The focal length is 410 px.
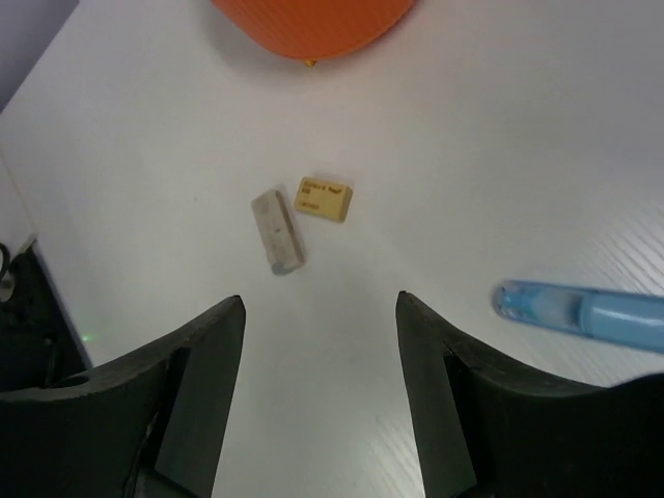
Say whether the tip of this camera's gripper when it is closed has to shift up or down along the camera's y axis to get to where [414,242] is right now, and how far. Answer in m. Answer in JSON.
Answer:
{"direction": "up", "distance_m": 0.025}

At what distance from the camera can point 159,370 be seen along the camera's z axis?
8.2 centimetres

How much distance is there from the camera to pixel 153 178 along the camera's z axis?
329mm

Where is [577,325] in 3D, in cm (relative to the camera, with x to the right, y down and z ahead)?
(11.6, 3.5, 19.3)

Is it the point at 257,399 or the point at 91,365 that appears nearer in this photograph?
the point at 257,399

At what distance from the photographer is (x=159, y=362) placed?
0.086 m

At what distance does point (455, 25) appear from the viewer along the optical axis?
0.240m

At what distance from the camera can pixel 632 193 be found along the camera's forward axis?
0.645ft

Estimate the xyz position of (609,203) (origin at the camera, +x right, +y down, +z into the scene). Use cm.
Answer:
(13.6, -2.4, 20.0)

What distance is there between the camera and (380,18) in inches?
8.91

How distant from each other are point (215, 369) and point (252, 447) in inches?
7.24

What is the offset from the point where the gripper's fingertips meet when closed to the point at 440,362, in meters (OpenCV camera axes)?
(0.029, 0.005, -0.059)

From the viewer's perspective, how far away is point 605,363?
0.638 ft

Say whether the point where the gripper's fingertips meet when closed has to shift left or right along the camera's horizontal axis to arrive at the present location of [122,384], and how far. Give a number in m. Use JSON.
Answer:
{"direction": "left", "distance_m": 0.032}

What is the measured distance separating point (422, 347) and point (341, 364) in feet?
0.488

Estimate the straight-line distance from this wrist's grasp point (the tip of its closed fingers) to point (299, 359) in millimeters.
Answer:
124

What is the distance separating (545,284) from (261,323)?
17.2 cm

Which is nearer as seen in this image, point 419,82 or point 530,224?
point 530,224

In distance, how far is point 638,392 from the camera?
0.119 ft

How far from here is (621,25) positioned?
20.5 centimetres

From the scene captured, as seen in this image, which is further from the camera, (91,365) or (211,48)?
(91,365)

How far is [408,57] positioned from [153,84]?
217 millimetres

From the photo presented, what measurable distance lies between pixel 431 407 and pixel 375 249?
15.3 centimetres

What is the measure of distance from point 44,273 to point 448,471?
41.3cm

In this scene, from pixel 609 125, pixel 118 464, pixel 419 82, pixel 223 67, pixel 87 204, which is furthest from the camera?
pixel 87 204

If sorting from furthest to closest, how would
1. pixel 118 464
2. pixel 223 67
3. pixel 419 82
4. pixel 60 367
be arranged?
pixel 60 367
pixel 223 67
pixel 419 82
pixel 118 464

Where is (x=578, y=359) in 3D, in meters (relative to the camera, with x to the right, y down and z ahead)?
(0.120, 0.053, 0.199)
